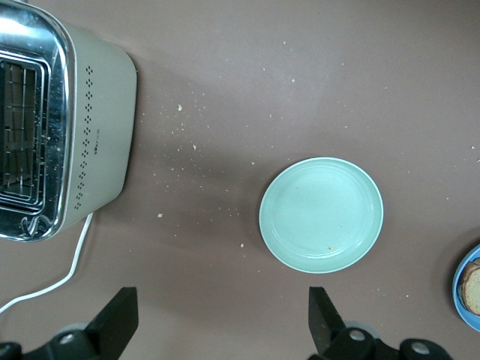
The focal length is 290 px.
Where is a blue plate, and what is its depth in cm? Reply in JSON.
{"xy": [322, 206], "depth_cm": 48.1}
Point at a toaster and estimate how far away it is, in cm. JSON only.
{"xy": [69, 82], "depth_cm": 28.3}
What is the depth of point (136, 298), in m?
0.154
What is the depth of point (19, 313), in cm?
56.3
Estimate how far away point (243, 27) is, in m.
0.428
